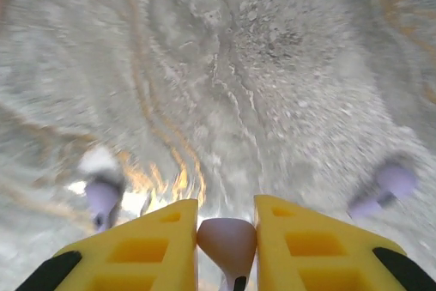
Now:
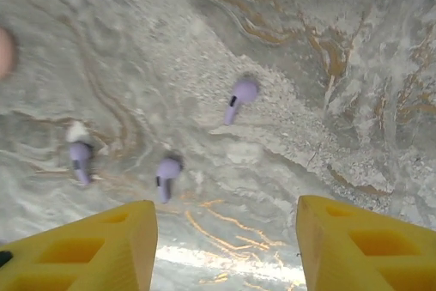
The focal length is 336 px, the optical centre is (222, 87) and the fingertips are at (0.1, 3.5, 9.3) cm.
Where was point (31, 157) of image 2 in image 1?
[7, 177]
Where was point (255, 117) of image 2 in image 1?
[391, 213]
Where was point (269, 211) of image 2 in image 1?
out of view
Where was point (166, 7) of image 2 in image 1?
[307, 14]
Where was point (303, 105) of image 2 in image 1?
out of view
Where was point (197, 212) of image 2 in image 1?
out of view
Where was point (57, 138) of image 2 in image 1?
[60, 160]
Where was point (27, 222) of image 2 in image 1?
out of view
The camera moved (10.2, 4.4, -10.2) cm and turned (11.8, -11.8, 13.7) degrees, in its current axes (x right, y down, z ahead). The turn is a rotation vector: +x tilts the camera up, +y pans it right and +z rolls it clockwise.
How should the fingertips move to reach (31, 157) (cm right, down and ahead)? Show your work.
Match in image 1: (7, 177)
Lens distortion: small
With the camera's turn undone = (7, 177) rotated by (-11.8, 11.8, -13.7) degrees = (114, 285)
Shift in y = 285 - 157 = 128 px
Pixels from centre = 285 - 87 = 198 px
Depth = (focal length * move down - pixels from centre * move ahead) / shift = (336 * 4.4 - 198 * (-10.2)) / 128 = (1478.4 - (-2019.6)) / 128 = 3498 / 128 = 27.3 cm
Right of the camera: about -15.7 cm
Down from the camera: about 5.8 cm
Offset = (right, down, depth) - fingertips = (-15.7, 5.8, 27.3) - (0.1, 3.5, 9.3) = (-15.8, 2.3, 18.0) cm
Is that point where the fingertips would close? no
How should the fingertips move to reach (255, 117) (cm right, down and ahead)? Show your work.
Match in image 1: (391, 213)
Lens distortion: small
With the camera's turn undone = (391, 213) rotated by (-11.8, 11.8, -13.7) degrees = (557, 261)
Shift in x = 557 - 255 = 302 px
Pixels from centre = 557 - 222 = 335 px
Depth = (focal length * move right - pixels from centre * move ahead) / shift = (336 * 10.2 - 335 * (-10.2)) / 302 = (3427.2 - (-3417)) / 302 = 6844.2 / 302 = 22.7 cm
Right of the camera = (x - centre x) * depth / focal length = (255 - 222) * 22.7 / 336 = 2.2 cm
Down from the camera = (y - centre y) * depth / focal length = (117 - 87) * 22.7 / 336 = 2.0 cm
Offset = (right, down, depth) - fingertips = (2.2, 2.0, 22.7) - (0.1, 3.5, 9.3) = (2.1, -1.5, 13.4) cm
Is that point where the fingertips would close? no
